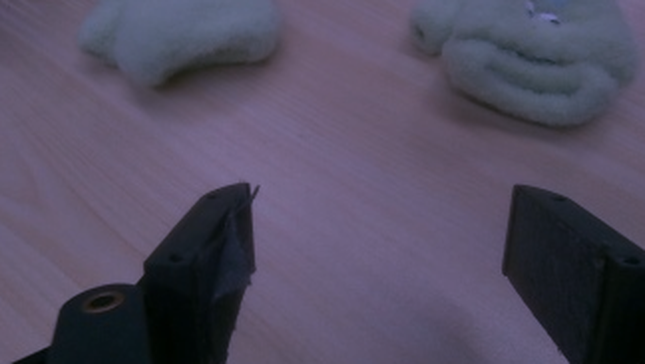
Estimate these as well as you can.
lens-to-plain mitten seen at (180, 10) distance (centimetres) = 18.2
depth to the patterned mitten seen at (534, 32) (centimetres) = 15.1
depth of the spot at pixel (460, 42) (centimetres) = 15.9
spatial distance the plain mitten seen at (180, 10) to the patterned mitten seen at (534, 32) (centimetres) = 13.9
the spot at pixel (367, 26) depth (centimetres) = 19.9
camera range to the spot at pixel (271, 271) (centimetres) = 14.1
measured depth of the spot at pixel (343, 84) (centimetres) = 18.1
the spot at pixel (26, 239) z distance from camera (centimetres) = 15.7
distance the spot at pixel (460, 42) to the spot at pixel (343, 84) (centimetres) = 4.9
